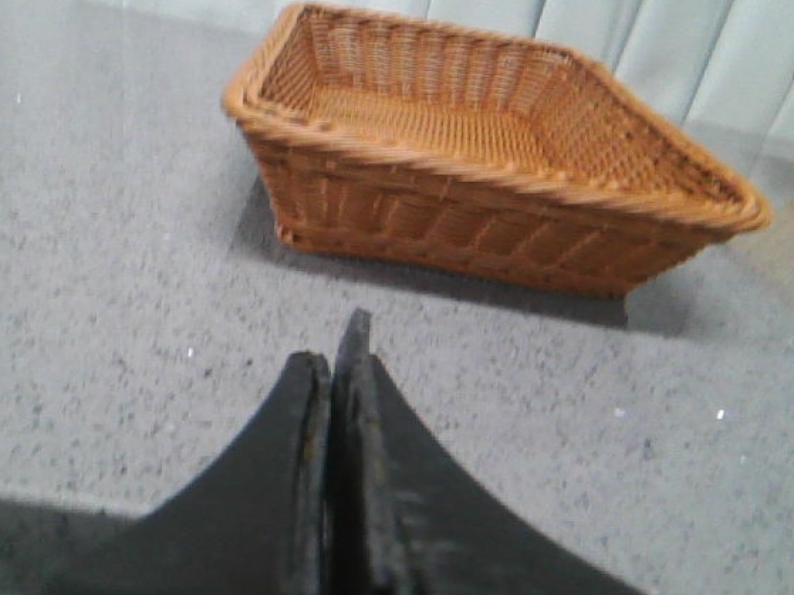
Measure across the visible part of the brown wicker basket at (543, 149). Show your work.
True span ≈ 23.4 cm
Edges: (229, 113), (764, 198)
Span in pixels = √((764 - 229)² + (198 - 113)²) = 542 px
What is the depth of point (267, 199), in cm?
37.5
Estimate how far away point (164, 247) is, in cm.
30.9
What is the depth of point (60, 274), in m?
0.28
